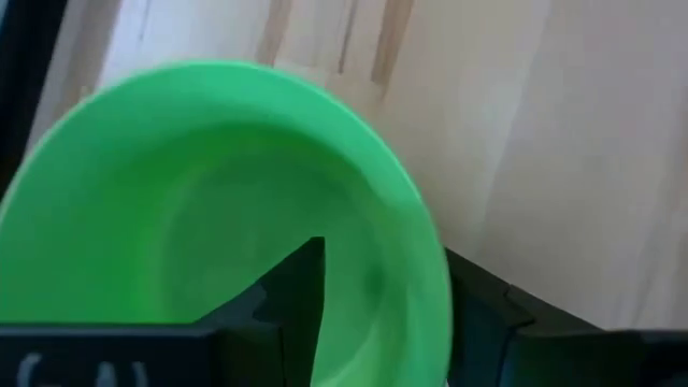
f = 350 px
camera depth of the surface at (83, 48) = 13.8 cm
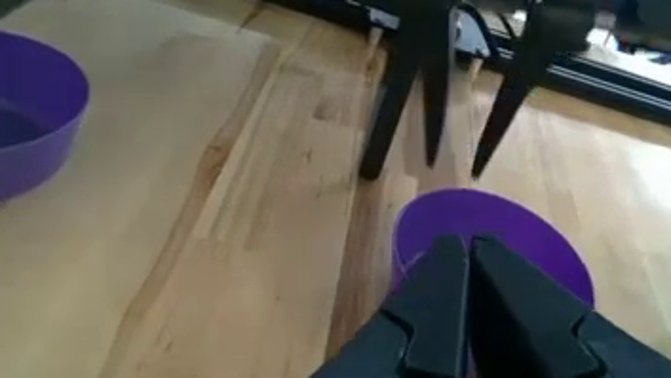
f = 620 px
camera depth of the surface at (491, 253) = 9.2 cm
